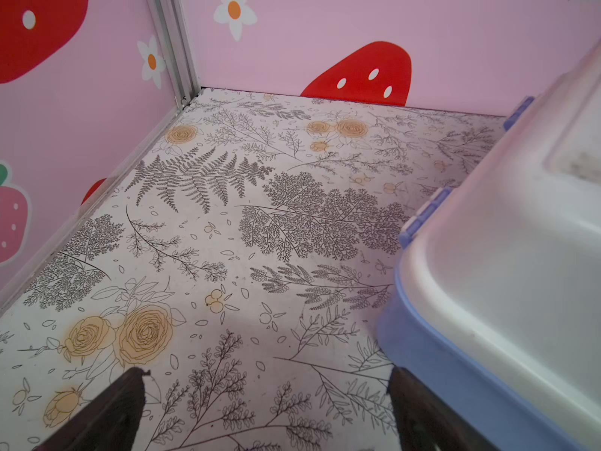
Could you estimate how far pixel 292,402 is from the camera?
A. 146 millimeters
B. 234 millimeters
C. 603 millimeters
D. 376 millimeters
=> A
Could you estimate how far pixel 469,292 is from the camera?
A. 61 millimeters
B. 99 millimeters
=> B
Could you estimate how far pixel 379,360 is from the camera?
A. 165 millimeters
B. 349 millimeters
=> A
